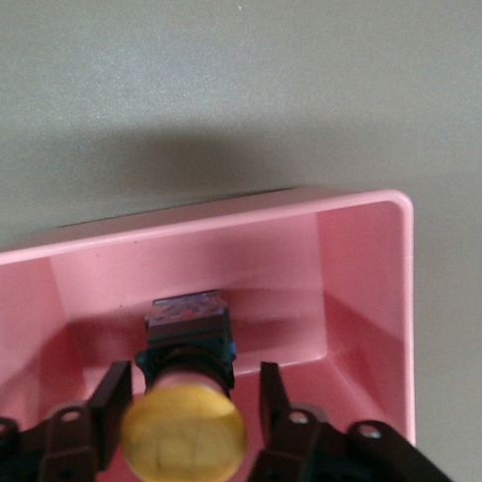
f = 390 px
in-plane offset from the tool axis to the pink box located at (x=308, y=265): Right: 2.1 in, up: 1.7 in
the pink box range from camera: 7.7 in
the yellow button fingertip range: 2.2 in
